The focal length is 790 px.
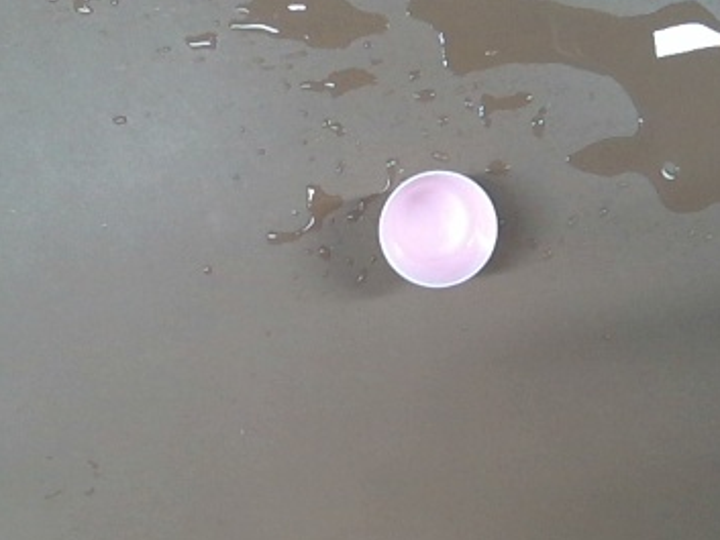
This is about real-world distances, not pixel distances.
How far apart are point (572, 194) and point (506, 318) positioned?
0.106m

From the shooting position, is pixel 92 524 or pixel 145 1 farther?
pixel 92 524

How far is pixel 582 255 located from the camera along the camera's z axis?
604 millimetres

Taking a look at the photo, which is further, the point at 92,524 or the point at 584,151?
the point at 92,524

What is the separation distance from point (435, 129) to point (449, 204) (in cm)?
6.2

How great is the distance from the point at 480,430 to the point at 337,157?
0.791ft

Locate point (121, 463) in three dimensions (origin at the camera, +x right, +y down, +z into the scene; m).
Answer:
(-0.196, 0.159, 0.638)

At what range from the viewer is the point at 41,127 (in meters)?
0.605

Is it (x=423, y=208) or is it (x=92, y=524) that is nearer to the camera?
(x=423, y=208)

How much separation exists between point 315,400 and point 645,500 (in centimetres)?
27.9

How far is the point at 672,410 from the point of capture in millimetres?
616

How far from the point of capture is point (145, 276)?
617 mm

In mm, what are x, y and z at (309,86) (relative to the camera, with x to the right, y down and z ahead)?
(-38, -134, 595)

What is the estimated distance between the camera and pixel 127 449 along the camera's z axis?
63.6 cm

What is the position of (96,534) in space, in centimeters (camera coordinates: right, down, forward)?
(-22.1, 22.3, 64.7)

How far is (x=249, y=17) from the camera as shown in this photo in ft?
1.935

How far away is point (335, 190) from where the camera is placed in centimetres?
60.4

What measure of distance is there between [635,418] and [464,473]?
0.143 meters

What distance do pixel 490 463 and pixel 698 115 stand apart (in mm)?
307

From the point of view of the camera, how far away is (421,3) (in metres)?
0.584

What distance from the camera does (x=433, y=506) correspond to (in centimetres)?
63.3
